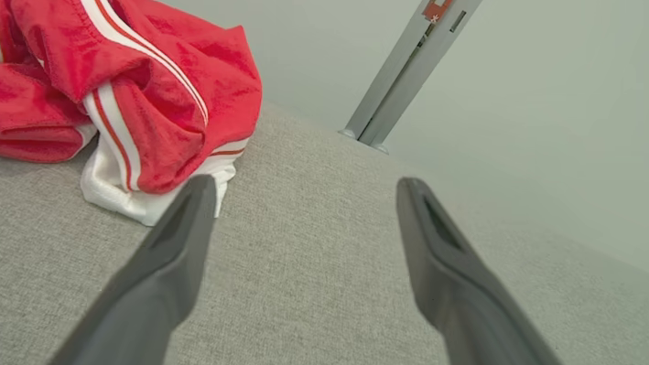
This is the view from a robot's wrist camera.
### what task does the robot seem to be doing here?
probably picking up or folding clothing

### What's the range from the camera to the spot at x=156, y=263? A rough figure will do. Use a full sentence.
The spot at x=156, y=263 is at a depth of 0.08 metres.

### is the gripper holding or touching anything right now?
no, it looks empty

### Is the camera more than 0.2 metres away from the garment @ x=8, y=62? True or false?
True.

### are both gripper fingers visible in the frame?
yes, both are

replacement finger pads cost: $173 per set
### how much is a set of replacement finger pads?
$173

